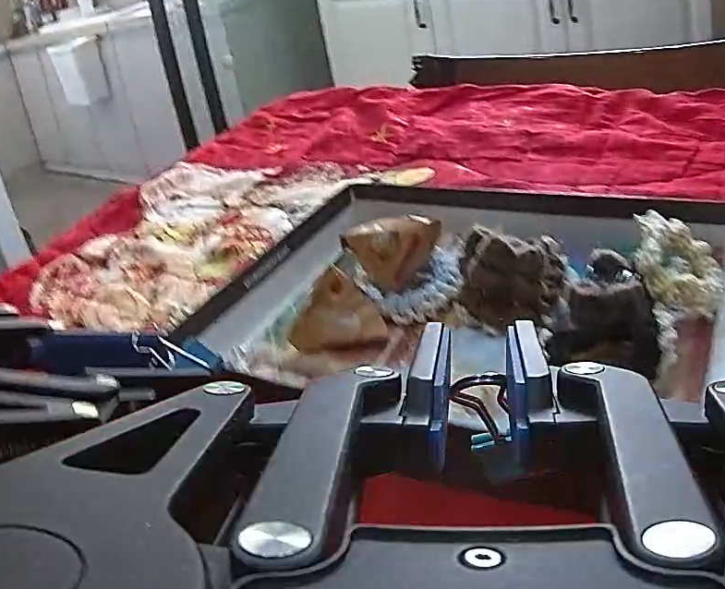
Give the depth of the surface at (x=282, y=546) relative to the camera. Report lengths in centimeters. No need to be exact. 6 centimeters or so.
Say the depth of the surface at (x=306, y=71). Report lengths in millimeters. 2456 millimeters or so.
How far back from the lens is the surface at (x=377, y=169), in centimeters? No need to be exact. It's 64 centimeters away.
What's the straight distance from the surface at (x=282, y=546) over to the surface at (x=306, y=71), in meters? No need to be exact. roughly 2.55 meters
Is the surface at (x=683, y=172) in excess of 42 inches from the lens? No
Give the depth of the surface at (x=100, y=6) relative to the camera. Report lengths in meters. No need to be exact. It's 3.42 meters away.
